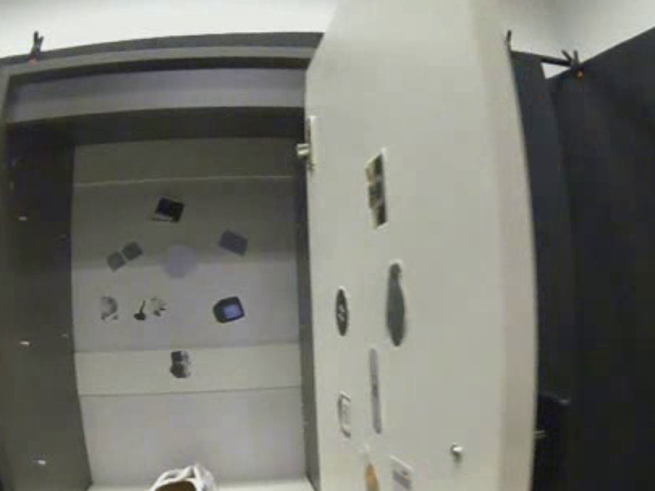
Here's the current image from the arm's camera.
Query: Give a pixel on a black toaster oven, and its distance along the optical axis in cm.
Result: I don't see the black toaster oven anywhere in the frame.
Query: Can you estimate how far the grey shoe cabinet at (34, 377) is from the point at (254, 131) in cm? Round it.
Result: I get 48 cm.
